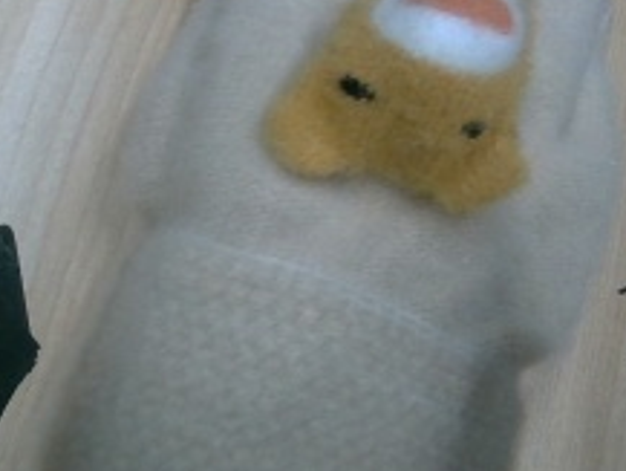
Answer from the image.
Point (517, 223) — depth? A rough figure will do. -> Looks like 11 centimetres.
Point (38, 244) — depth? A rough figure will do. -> Looks like 13 centimetres.
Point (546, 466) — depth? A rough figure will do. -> Looks like 14 centimetres.
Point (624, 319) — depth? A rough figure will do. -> Looks like 15 centimetres.
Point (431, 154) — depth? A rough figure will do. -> Looks like 9 centimetres.
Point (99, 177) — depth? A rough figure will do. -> Looks like 14 centimetres.
